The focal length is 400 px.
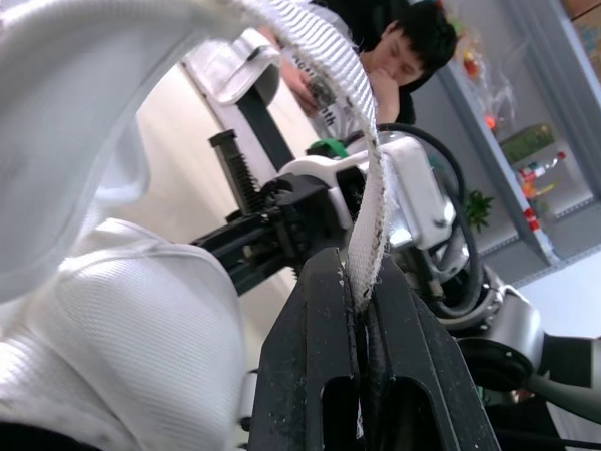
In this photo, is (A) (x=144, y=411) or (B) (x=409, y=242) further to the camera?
(B) (x=409, y=242)

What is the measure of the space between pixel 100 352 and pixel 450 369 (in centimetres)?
7.3

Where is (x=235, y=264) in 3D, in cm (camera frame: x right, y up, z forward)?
(-3.1, -1.9, 19.3)

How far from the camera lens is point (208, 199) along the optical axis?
0.311 metres

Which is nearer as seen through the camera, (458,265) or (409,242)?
(409,242)

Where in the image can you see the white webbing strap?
(332,64)

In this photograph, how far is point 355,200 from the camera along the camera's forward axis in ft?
0.674

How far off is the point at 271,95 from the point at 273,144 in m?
0.063

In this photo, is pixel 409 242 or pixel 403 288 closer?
pixel 403 288

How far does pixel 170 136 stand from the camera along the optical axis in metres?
0.307

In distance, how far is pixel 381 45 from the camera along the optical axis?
1.021 meters

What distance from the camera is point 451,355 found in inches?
2.47

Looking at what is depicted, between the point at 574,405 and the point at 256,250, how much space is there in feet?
0.917

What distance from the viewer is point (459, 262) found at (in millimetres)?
264

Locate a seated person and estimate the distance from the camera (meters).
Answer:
(388,49), 1.009 meters

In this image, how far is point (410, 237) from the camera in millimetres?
161

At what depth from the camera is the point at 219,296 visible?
14.5 centimetres

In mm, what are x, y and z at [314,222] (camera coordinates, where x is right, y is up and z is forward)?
(7, 1, 200)

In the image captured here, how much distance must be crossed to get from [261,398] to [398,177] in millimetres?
120
